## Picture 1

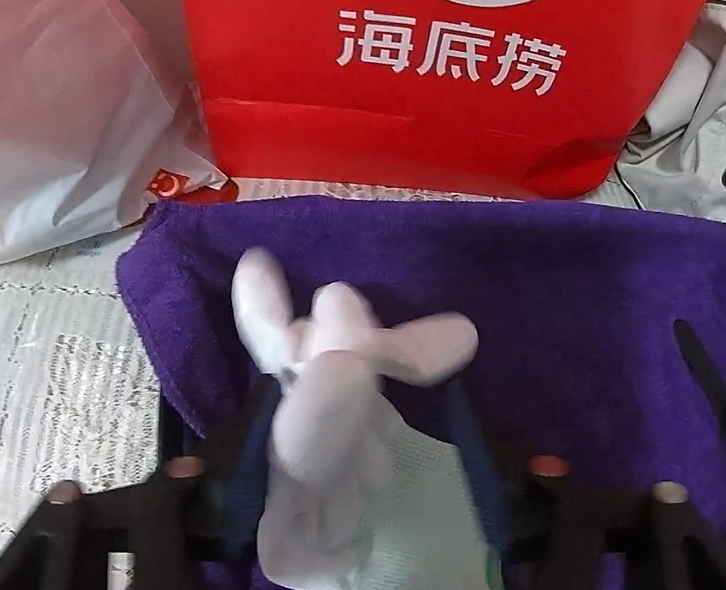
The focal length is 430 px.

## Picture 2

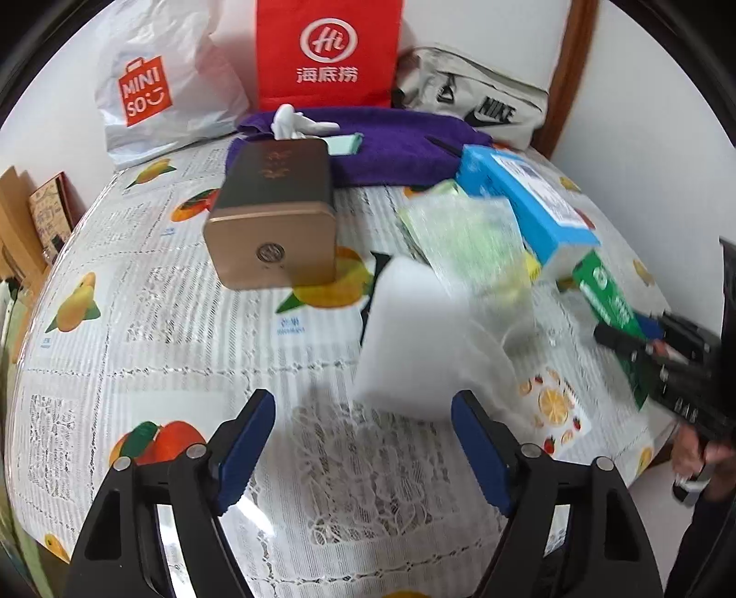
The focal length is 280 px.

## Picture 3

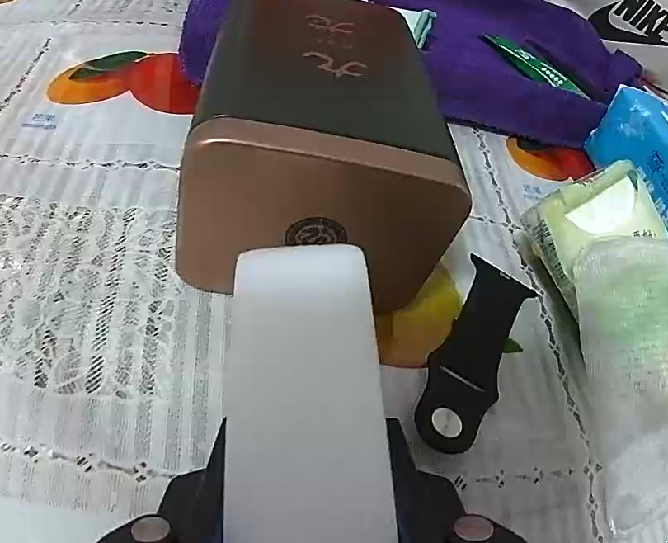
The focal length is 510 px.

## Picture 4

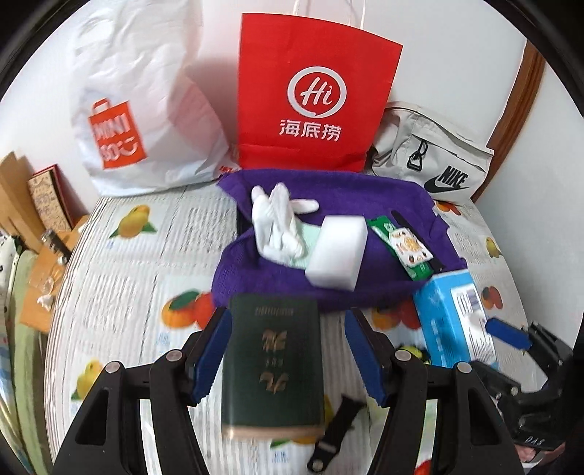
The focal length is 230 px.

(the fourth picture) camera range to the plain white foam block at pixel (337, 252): 23 centimeters
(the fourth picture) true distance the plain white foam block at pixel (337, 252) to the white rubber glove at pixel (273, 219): 8 centimeters
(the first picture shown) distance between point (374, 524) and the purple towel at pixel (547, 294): 14 centimeters
